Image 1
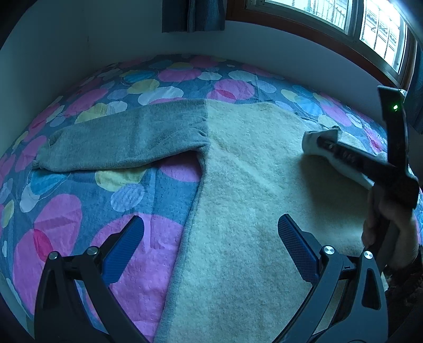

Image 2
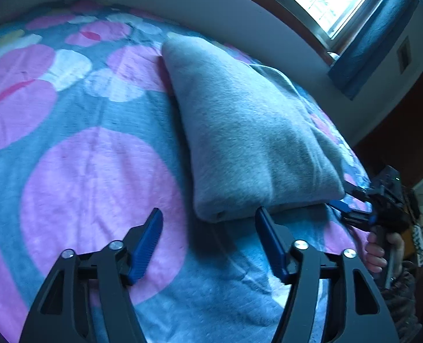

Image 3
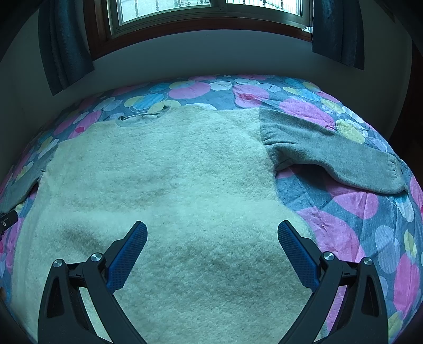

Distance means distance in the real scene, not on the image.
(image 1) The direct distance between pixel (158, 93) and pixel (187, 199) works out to 13 in.
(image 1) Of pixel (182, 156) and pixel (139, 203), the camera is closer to pixel (139, 203).
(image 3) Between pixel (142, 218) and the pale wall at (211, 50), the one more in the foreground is pixel (142, 218).
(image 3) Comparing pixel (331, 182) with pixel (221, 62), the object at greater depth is pixel (221, 62).
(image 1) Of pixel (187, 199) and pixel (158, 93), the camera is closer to pixel (187, 199).
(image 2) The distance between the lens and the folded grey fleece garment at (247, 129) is 5 in.
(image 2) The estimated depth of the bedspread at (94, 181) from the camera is 4 in.
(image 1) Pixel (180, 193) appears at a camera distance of 9 in.
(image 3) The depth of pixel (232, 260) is 6 in.
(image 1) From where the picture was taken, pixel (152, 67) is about 21 in away.
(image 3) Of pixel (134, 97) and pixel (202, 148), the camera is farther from pixel (134, 97).
